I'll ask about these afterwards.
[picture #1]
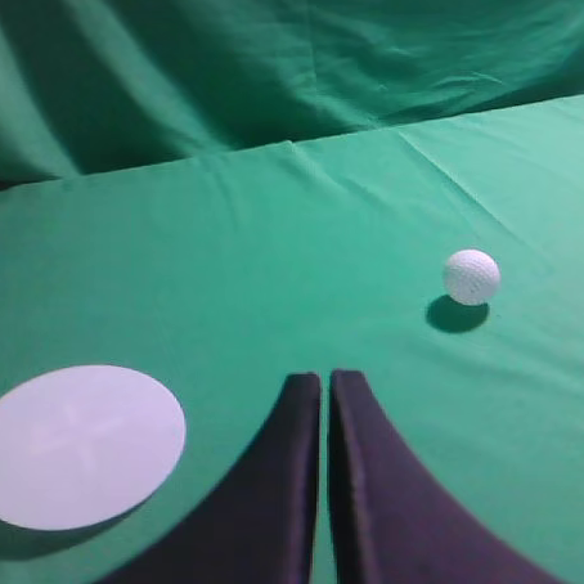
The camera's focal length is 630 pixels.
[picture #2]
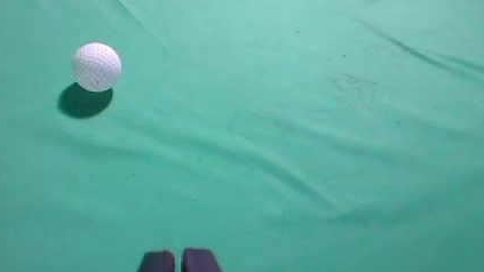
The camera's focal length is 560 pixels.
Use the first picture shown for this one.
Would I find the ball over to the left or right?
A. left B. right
B.
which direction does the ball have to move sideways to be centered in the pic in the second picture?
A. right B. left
A.
